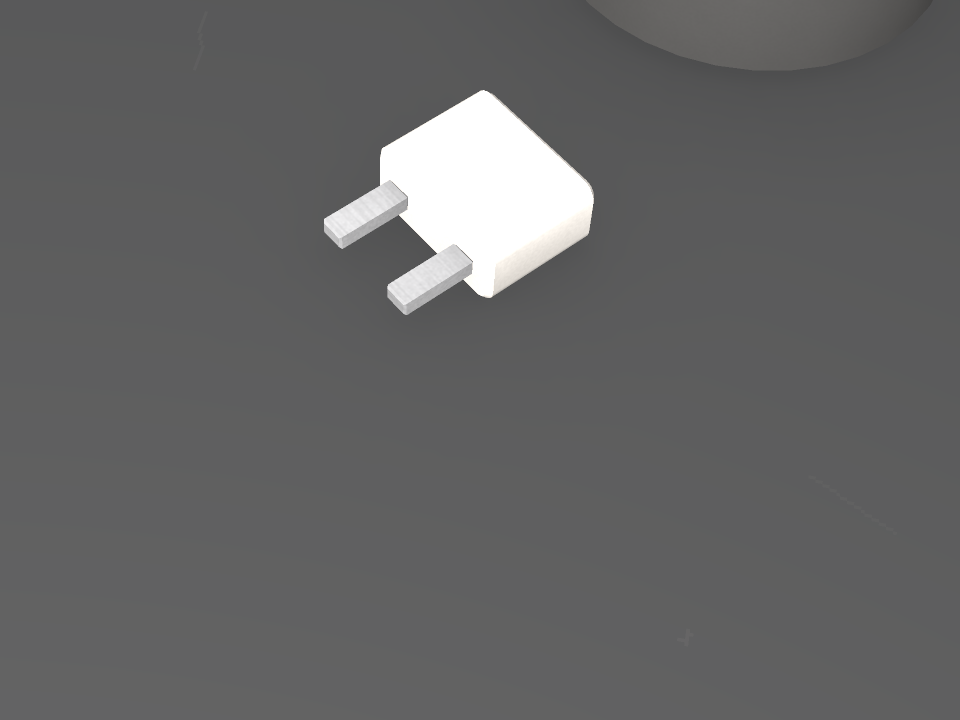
Input: Identify whichever of the surface at (41, 690) and the surface at (325, 229) lies farther from the camera.
Output: The surface at (325, 229).
Input: How much distance separates the camera from the plug located at (472, 201)? Roughly is fine.
Output: Around 15 inches.
Input: What's the camera depth reading for the surface at (558, 245)? Roughly is fine.
Output: Around 15 inches.
Input: How far into the scene is the surface at (164, 582), counting from the camera? Roughly is fine.
Output: Around 13 inches.
Input: Taking 31 inches as the threshold, is the surface at (529, 248) beyond it from the camera?
Output: Nope.
Input: What's the distance from my viewpoint to the surface at (385, 545)? Roughly is fine.
Output: Around 14 inches.
